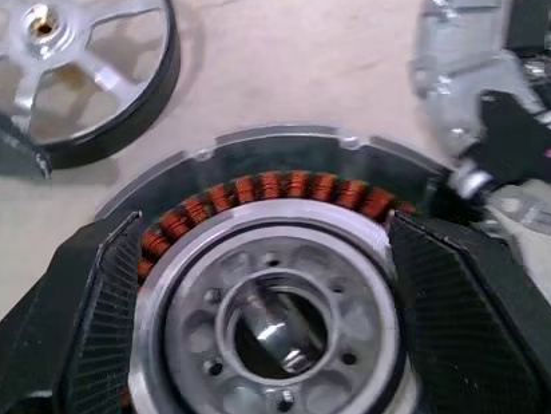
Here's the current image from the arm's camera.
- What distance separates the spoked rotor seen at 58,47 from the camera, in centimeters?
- 15.3 cm
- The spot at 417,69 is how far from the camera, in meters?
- 0.123 m
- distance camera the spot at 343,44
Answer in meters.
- 0.175 m
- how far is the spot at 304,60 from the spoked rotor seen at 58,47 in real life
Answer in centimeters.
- 7.8 cm
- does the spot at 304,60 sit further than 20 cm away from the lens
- nope
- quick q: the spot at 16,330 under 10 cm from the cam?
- yep
